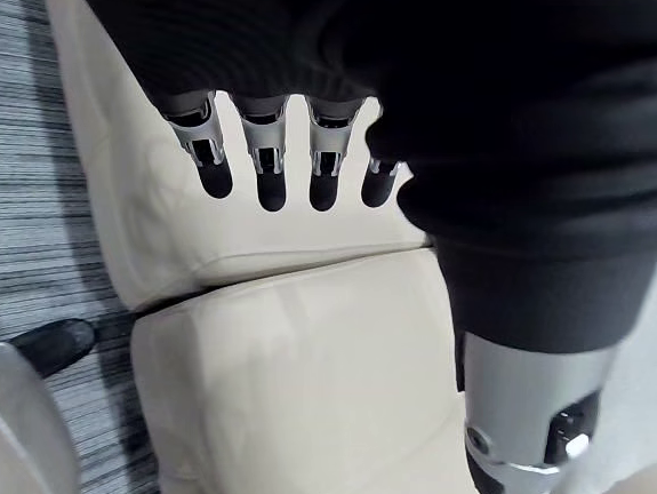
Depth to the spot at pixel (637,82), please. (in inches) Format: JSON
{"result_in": 1.6}
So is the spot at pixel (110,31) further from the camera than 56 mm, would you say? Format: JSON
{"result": true}
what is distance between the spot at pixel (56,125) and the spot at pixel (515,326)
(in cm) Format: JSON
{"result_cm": 74.8}
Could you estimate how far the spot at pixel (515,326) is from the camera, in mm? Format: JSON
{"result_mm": 59}
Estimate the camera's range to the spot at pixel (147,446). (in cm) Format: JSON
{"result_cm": 56.6}
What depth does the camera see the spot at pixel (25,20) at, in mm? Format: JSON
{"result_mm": 595}
